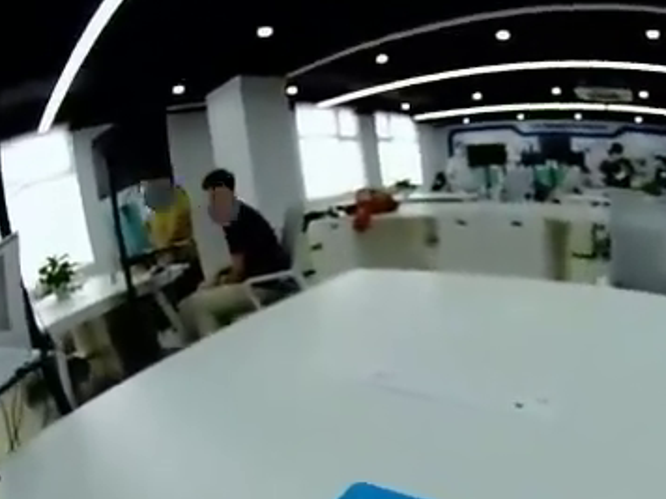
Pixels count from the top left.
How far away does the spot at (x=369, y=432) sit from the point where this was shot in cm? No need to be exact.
approx. 41 centimeters

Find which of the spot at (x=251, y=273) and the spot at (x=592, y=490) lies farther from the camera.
the spot at (x=251, y=273)

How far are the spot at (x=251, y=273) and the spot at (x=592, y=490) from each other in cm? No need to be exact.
approx. 195 centimeters

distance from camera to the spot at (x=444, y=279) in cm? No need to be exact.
approx. 99 centimeters

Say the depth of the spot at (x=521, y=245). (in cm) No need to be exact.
approx. 242 centimeters

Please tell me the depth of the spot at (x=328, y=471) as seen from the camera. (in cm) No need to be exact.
approx. 36 centimeters

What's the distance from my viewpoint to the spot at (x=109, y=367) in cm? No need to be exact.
approx. 240 centimeters

